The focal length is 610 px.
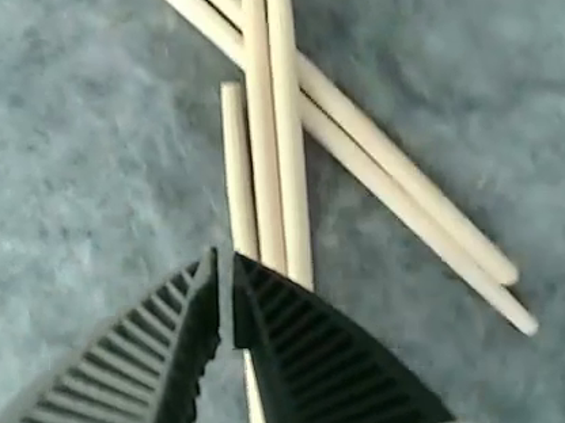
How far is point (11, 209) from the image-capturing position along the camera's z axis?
155mm

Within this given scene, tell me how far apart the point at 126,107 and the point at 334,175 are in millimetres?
53

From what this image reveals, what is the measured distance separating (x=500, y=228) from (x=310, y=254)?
46 millimetres

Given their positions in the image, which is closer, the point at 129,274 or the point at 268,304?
the point at 268,304

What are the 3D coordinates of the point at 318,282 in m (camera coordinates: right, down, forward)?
(0.009, 0.018, 0.152)

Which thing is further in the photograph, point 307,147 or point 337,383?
point 307,147

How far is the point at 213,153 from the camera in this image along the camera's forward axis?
0.149m

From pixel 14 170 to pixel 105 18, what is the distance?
0.144 ft

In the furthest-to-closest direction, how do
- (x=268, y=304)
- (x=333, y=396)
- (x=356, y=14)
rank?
(x=356, y=14), (x=268, y=304), (x=333, y=396)

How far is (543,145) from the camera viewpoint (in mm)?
143

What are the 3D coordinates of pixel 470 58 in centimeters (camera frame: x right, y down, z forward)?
(4.4, -3.6, 14.1)

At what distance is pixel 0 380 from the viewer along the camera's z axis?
0.532 ft

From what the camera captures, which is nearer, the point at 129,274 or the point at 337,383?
the point at 337,383

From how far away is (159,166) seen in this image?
151mm

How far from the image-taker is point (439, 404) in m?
0.086

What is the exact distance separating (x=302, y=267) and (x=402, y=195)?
0.029m

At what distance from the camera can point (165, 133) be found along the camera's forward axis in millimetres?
149

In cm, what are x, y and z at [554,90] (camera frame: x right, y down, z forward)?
(6.3, -2.8, 14.0)

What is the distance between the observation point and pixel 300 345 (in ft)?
0.325

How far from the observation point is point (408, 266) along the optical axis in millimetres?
150

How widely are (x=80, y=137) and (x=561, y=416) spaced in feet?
0.445

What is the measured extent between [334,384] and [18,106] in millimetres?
107

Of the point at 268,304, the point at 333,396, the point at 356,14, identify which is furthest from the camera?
the point at 356,14
